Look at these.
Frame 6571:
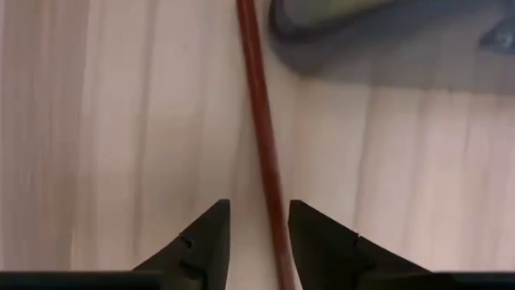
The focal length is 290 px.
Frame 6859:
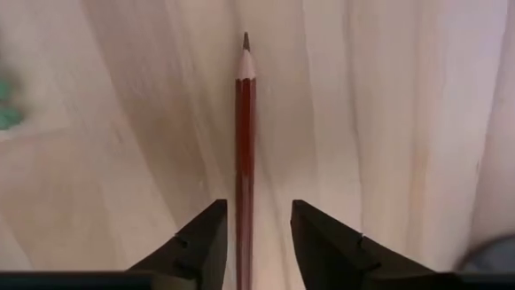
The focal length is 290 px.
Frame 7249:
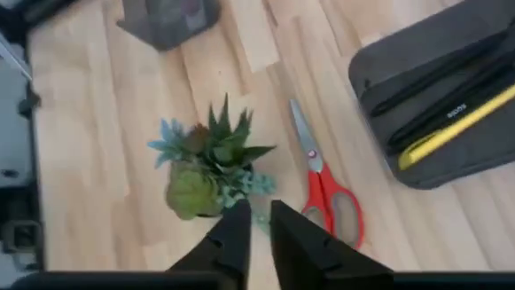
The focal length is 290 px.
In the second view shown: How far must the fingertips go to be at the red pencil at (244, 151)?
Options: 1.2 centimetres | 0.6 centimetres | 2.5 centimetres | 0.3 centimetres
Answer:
2.5 centimetres
